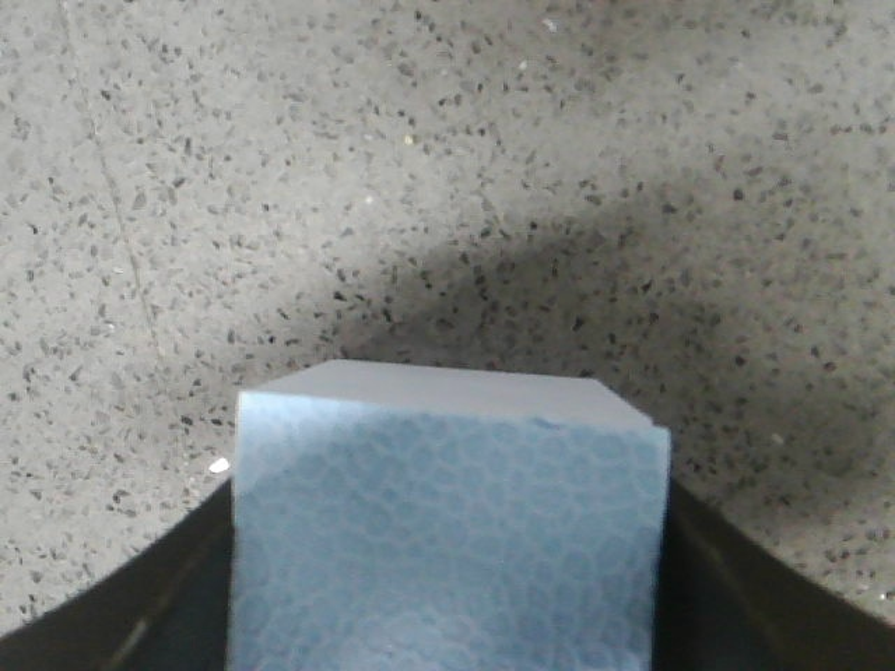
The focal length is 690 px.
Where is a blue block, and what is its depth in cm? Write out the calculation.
Position in the image: (439, 520)
Endpoints: (236, 514), (661, 526)
Span in the image = sqrt((661 - 236)^2 + (526 - 514)^2) = 425 px
Real span: about 5.5 cm
Distance = focal length * real span / span in the image = 690 * 5.5 / 425 = 8.9 cm
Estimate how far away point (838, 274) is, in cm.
14.8
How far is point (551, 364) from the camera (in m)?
0.153
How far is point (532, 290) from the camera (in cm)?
15.3
